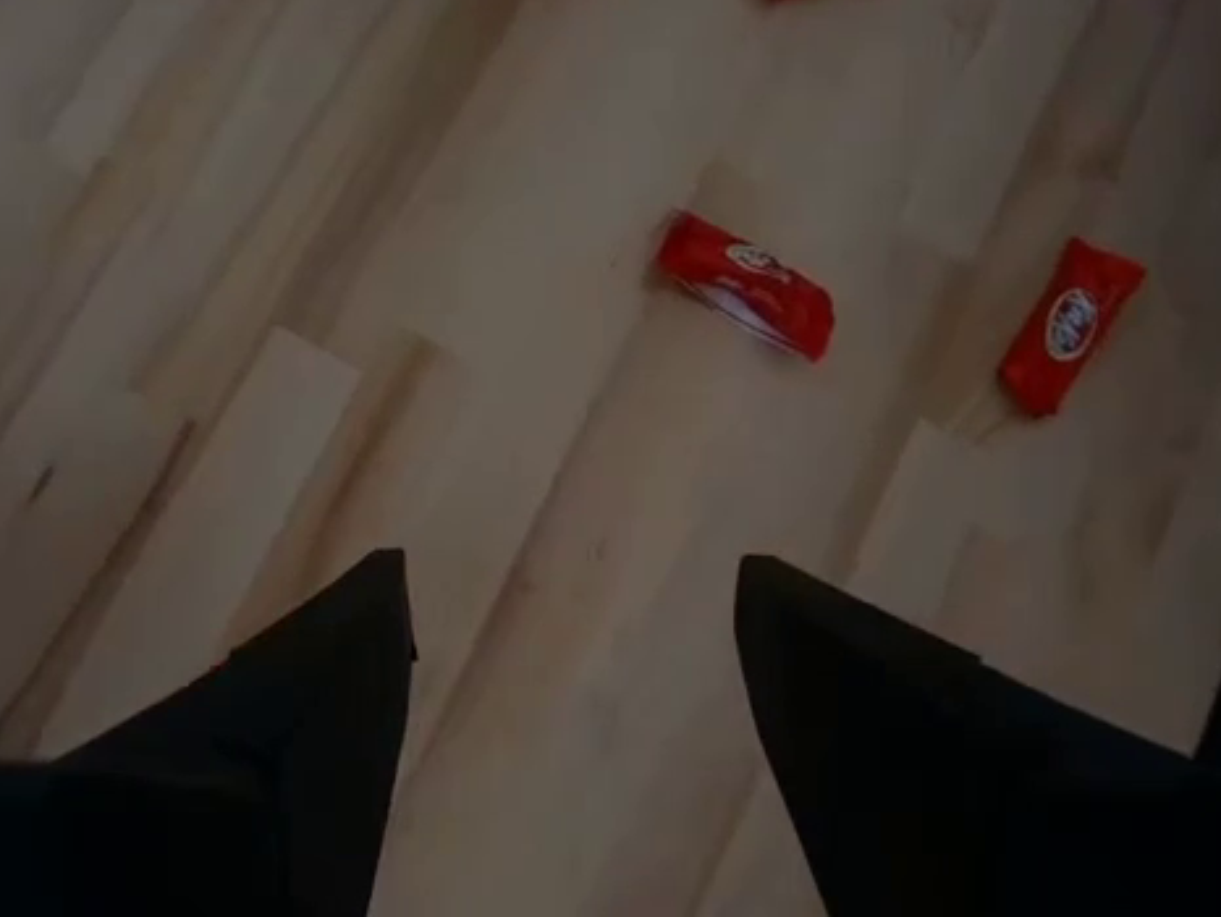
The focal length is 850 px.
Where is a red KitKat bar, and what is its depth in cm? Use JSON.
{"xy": [1093, 284], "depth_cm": 40.2}
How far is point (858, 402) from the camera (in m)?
0.390
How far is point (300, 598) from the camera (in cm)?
34.5
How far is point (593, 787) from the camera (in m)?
0.356
